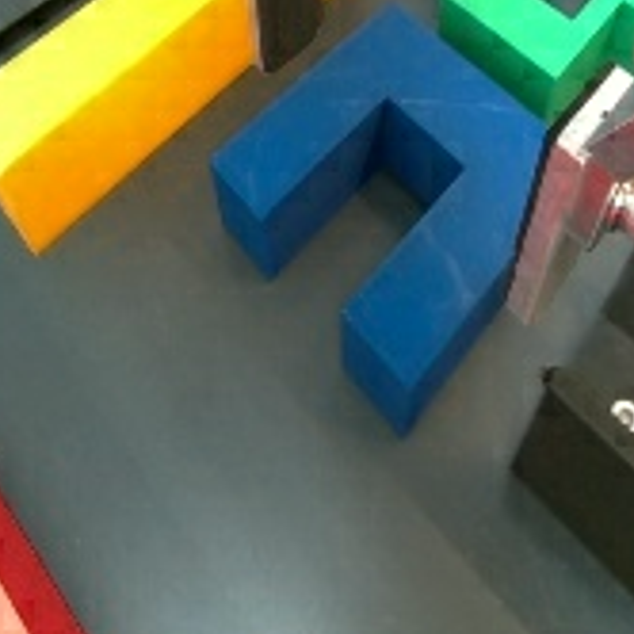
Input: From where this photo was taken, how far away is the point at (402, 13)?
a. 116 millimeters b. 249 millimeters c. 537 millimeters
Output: b. 249 millimeters
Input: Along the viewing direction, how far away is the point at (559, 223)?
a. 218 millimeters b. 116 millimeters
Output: b. 116 millimeters
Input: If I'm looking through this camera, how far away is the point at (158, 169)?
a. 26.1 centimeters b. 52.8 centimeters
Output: a. 26.1 centimeters
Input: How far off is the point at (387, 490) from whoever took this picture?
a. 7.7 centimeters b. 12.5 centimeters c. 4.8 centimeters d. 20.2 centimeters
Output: d. 20.2 centimeters
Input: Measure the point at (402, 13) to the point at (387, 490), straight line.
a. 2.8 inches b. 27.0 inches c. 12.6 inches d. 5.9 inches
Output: d. 5.9 inches
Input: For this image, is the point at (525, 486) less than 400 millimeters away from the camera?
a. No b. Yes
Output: b. Yes
